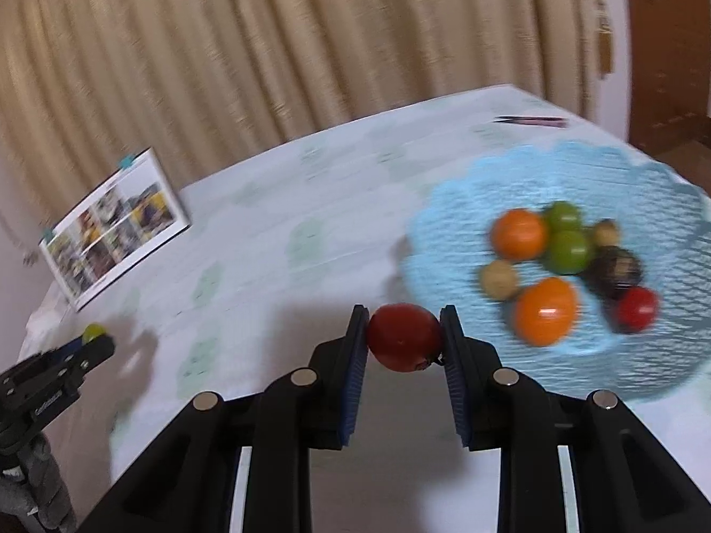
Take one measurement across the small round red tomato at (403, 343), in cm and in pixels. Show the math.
Actual size ≈ 2.4 cm
Opposite edges: (401, 303), (406, 372)
Size in pixels = √((406 - 401)² + (372 - 303)²) = 69 px
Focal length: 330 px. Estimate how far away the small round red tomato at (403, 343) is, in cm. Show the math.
Distance from the camera = focal length · actual size / size in pixels = 330 · 2.4 / 69 = 11.5 cm
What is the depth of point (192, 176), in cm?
83.5
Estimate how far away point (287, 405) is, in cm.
6.6
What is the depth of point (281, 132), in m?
0.85
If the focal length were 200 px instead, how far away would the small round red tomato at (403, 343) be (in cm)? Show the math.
Distance from the camera = focal length · actual size / size in pixels = 200 · 2.4 / 69 = 7.0 cm
